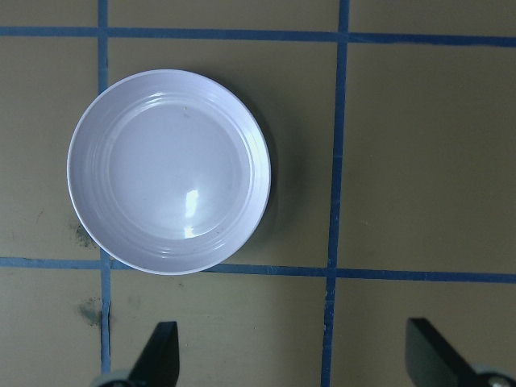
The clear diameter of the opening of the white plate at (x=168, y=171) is 7.5 inches.
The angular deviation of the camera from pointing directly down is 6°.
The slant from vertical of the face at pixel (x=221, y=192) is 89°.
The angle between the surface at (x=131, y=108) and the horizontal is 30°.
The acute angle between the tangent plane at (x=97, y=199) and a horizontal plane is 33°.
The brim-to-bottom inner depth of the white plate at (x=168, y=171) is 0.9 inches.
